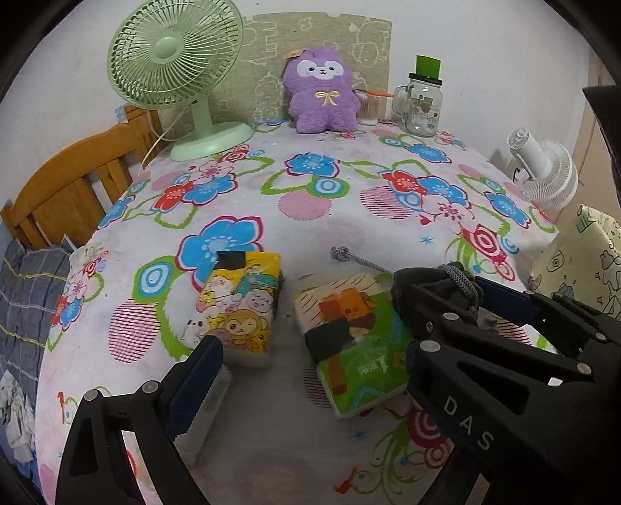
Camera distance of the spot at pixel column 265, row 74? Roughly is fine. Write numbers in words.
Three hundred ninety-three millimetres
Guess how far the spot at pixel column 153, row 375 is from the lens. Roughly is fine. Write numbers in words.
One hundred twenty-four millimetres
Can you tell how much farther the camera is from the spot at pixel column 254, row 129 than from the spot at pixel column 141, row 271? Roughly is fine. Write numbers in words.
Two hundred fifty-four millimetres
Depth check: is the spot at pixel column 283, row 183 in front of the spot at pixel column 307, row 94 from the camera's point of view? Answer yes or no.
Yes
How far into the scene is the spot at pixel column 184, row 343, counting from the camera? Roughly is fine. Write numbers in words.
One hundred eighteen millimetres
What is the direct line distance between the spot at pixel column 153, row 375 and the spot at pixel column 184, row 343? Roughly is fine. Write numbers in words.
Forty-six millimetres
